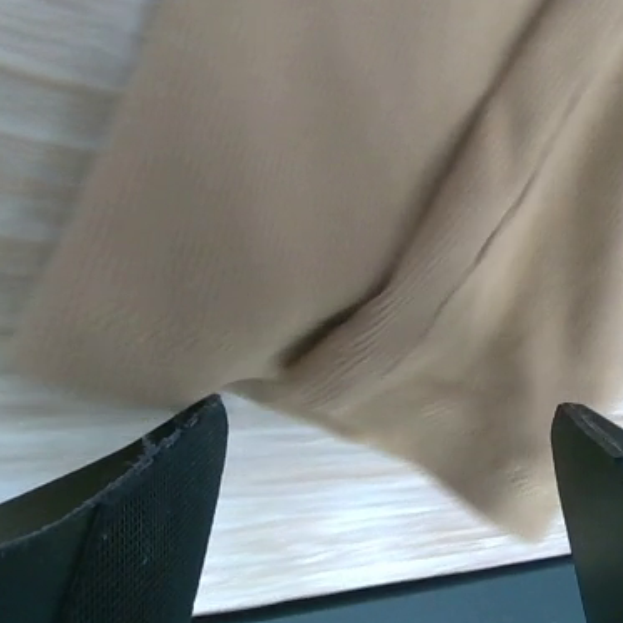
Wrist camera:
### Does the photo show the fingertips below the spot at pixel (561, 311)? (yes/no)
Yes.

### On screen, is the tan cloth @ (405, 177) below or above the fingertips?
Above.

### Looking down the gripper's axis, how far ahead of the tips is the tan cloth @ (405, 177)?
1.7 inches.

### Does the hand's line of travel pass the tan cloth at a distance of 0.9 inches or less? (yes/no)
No.

